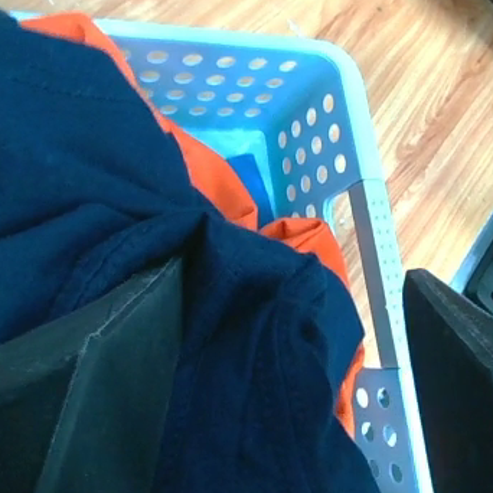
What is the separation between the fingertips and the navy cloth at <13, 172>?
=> Approx. 0.072 metres.
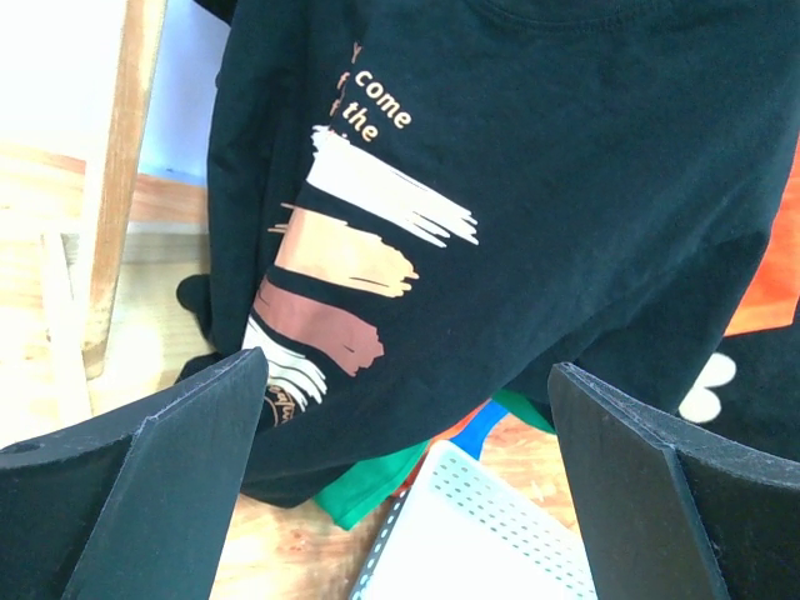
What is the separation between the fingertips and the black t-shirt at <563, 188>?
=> Approx. 0.147 metres.
